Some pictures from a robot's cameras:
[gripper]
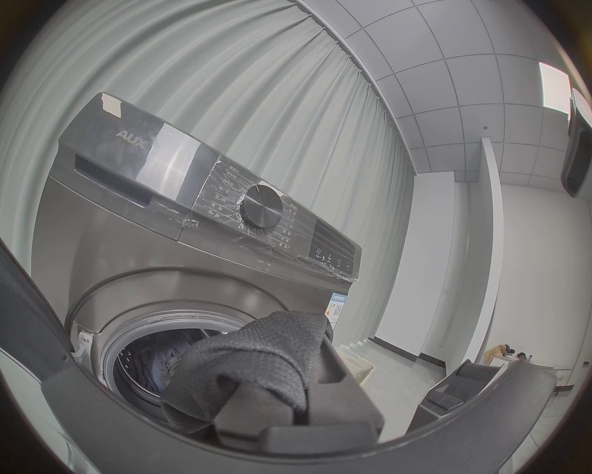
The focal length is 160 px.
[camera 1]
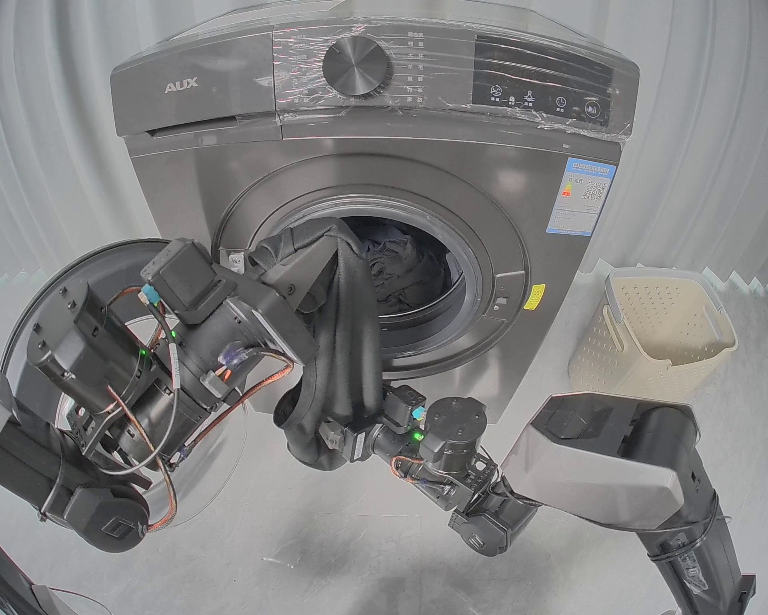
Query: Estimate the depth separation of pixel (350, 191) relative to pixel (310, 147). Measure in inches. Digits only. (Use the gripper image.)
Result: 10.7
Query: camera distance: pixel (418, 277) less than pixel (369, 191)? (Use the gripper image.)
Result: No.
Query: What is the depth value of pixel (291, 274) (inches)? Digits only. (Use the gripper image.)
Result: 10.3
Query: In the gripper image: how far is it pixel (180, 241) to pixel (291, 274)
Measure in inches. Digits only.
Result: 6.7
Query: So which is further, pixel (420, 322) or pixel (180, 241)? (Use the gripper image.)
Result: pixel (420, 322)
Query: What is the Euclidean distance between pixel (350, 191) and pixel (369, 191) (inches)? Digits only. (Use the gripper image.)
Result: 12.7
